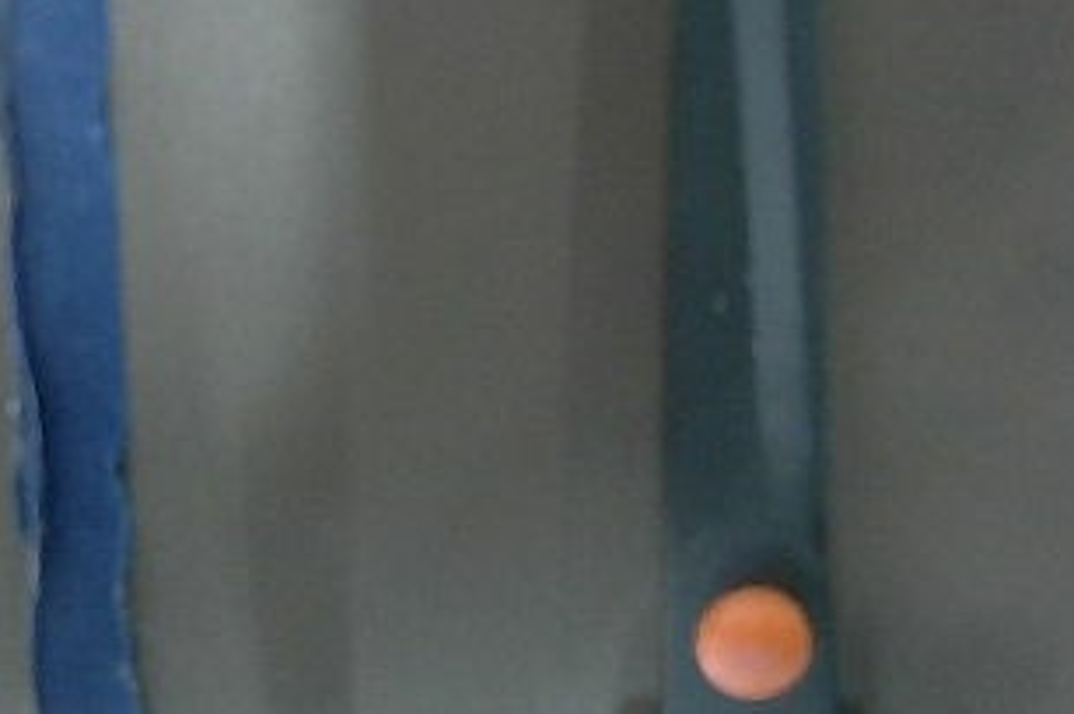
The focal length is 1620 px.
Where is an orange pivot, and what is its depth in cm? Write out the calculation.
Location: (757, 635)
Endpoints: (694, 644), (813, 644)
Size in the image = 813 - 694 = 119 px
Physical size: about 1.0 cm
Depth = focal length * physical size / size in the image = 1620 * 1.0 / 119 = 13.6 cm
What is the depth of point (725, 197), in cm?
12.8
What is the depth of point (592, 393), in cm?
13.7
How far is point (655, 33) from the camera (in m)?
0.125
